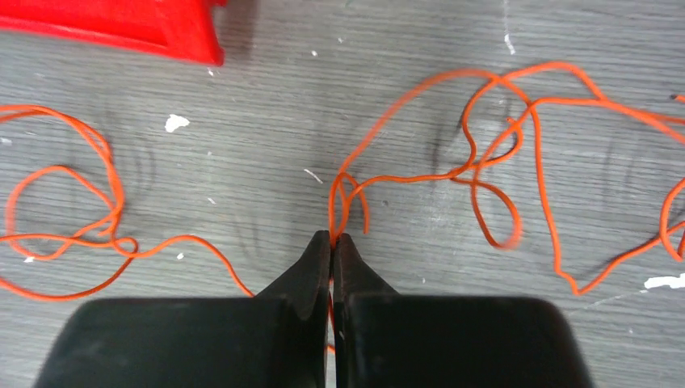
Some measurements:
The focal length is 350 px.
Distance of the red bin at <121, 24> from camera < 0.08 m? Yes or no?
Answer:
No
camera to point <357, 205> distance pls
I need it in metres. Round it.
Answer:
About 0.16 m
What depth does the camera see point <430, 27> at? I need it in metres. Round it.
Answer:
About 0.14 m
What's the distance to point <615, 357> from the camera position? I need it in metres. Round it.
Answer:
About 0.17 m
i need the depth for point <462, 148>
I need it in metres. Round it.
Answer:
About 0.15 m
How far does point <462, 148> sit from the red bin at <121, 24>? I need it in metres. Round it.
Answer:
About 0.13 m
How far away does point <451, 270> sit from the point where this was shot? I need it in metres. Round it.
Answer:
About 0.16 m
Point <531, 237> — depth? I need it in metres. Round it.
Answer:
About 0.15 m
